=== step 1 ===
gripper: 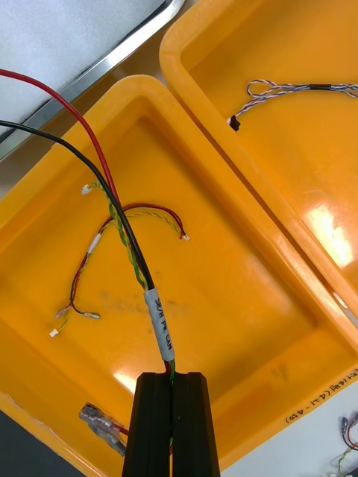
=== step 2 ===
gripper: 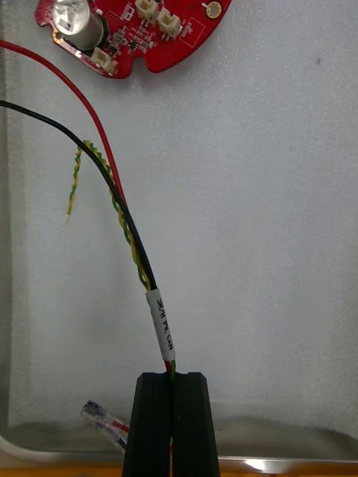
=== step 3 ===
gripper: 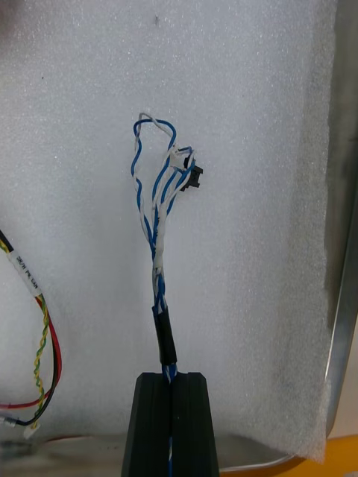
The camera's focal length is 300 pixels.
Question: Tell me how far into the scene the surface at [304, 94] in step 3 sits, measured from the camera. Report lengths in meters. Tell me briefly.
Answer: About 0.131 metres.

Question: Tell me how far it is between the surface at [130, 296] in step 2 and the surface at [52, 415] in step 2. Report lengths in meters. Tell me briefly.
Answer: Somewhere around 0.094 metres.

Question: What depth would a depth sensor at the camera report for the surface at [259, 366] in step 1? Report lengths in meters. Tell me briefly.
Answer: Depth: 0.349 metres.

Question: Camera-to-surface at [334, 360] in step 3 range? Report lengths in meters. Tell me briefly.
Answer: Roughly 0.181 metres from the viewpoint.

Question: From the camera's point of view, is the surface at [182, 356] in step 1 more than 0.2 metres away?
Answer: Yes

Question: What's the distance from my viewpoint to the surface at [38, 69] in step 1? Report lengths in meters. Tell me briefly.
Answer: Around 0.258 metres.

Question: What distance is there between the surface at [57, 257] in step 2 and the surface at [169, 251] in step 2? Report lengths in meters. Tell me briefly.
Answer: Roughly 0.062 metres in a straight line.

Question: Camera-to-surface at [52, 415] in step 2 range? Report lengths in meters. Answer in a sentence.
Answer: The camera is 0.183 metres from the surface at [52, 415] in step 2.

